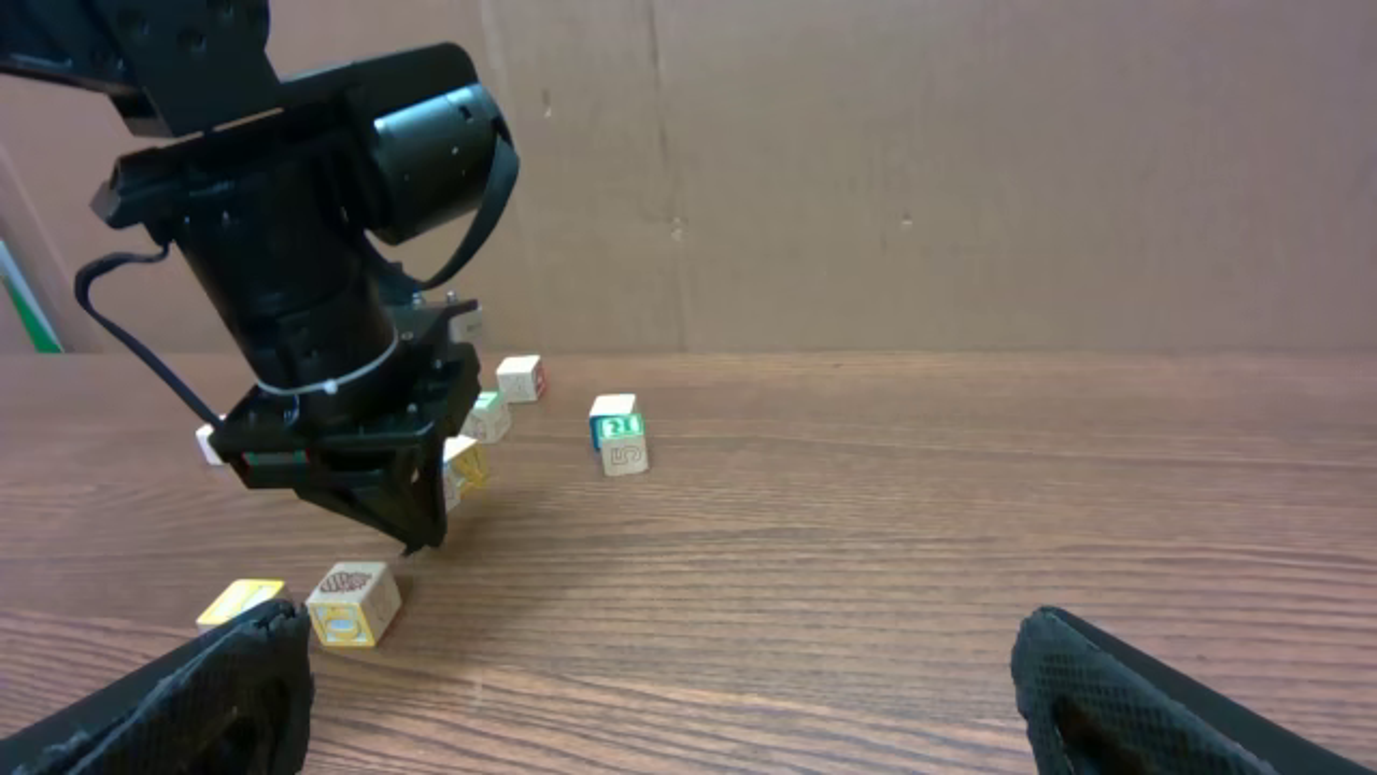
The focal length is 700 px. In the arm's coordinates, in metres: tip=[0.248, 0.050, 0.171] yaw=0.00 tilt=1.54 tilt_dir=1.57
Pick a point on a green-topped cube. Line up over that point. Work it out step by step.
Green-topped cube: pixel (618, 433)
Going straight down, the gripper lands: below the picture
Error right in the picture ≈ -0.061 m
Error up in the picture ≈ 0.337 m
Picture right, in the arm's axes = (cos(yaw), sin(yaw)) = (cos(0.00), sin(0.00)) = (1.000, 0.000)
Picture up, in the arm's axes = (-sin(yaw), cos(yaw)) = (0.000, 1.000)
Move = error right * picture right + error up * picture up = -0.061 * (1.000, 0.000) + 0.337 * (0.000, 1.000) = (-0.061, 0.337) m
Target = tip + move = (0.248, 0.050) + (-0.061, 0.337) = (0.187, 0.387) m
Length of the move = sqrt((-0.061)^2 + 0.337^2) = 0.342 m
Lined up to begin with (within 0.02 m)? 0.342 >= 0.02, so no
